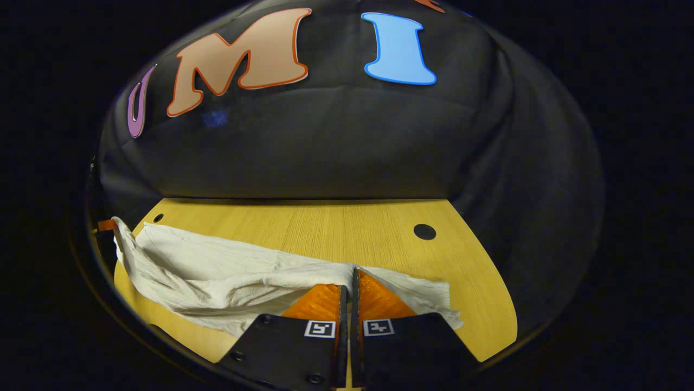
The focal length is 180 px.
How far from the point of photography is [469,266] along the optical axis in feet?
0.886

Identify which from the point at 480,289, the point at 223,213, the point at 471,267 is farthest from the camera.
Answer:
the point at 223,213

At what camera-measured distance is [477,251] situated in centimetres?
30.2

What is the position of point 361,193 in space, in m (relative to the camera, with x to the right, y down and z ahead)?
(0.033, -0.019, 0.425)

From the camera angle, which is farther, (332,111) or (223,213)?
(223,213)

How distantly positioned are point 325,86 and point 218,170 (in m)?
0.332

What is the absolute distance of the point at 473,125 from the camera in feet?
0.968

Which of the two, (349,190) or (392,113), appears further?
(349,190)

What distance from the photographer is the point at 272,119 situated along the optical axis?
278 mm

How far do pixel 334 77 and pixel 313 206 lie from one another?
0.344 meters

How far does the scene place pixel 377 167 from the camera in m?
0.372

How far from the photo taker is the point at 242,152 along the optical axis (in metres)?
0.316

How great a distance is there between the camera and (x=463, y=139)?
1.068 feet

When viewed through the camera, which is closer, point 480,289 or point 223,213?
point 480,289

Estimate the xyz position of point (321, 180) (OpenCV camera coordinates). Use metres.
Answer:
(-0.058, -0.050, 0.382)

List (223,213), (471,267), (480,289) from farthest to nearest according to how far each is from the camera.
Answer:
(223,213)
(471,267)
(480,289)

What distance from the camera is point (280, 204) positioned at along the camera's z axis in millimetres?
439

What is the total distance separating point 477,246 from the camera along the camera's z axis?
31.5cm

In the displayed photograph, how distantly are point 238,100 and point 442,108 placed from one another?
41.6 cm

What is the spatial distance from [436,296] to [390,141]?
0.339 meters

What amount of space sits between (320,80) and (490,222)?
2.277ft

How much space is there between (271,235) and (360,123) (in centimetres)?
31.7

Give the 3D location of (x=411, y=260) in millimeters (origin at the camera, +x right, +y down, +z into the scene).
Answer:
(124, 133, 302)
